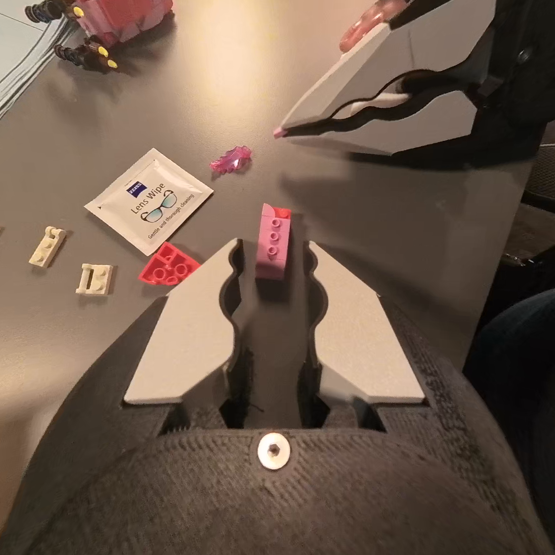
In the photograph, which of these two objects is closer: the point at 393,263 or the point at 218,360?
the point at 218,360

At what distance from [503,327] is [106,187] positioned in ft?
1.017

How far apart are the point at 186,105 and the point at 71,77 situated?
3.24 inches

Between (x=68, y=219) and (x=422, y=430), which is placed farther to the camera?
(x=68, y=219)

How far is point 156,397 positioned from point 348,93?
15.3 centimetres

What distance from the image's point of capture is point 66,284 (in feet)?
0.468

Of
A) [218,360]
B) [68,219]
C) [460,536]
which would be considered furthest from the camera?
[68,219]

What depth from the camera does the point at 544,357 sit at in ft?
0.570

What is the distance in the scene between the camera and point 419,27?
112 millimetres

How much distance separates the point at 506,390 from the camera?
18.1cm

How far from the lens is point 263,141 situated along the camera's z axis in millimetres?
173

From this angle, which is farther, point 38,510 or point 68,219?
point 68,219

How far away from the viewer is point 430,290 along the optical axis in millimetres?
152

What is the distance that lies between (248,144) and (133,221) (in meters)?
0.087

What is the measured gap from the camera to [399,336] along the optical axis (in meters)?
0.080

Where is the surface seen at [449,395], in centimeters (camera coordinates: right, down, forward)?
(4.2, 2.8, 6.5)

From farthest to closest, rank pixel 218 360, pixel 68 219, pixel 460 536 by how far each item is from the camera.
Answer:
pixel 68 219
pixel 218 360
pixel 460 536

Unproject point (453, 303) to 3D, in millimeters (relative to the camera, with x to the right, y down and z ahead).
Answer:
(100, 15, 151)

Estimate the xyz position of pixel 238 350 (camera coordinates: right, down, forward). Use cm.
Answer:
(-1.1, 2.1, 7.6)

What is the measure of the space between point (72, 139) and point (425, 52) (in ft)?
0.669

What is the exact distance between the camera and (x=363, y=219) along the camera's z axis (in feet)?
0.532

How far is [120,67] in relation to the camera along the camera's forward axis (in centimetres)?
18.3

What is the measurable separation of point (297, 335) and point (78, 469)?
0.338ft
